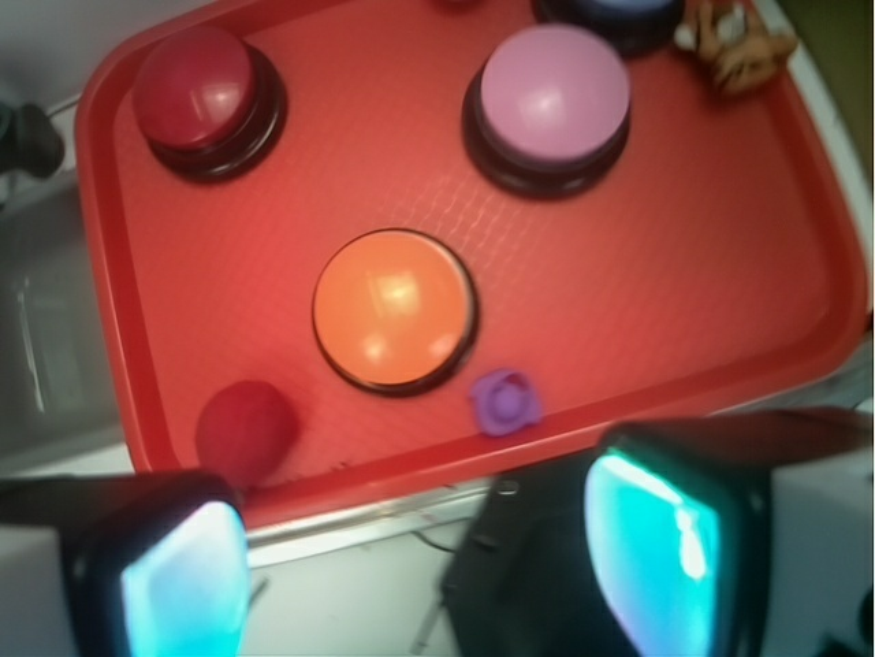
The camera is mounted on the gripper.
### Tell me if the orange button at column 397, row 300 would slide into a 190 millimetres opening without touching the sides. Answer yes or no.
yes

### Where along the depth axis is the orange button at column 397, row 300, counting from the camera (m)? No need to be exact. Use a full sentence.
The orange button at column 397, row 300 has a depth from the camera of 0.21 metres.

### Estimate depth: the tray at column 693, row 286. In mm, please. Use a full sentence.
Seen from the camera, the tray at column 693, row 286 lies at a depth of 229 millimetres.

